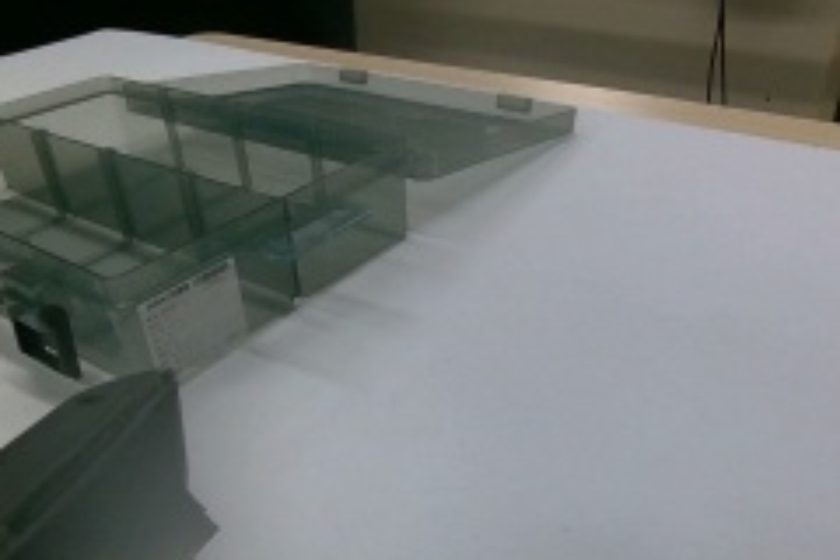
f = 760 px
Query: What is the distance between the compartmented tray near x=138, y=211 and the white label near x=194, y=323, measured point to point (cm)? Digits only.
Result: 9.6
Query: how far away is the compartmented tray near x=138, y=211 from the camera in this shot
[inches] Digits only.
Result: 11.8
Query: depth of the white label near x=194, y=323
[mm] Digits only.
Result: 230
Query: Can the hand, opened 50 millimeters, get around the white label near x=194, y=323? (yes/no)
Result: yes
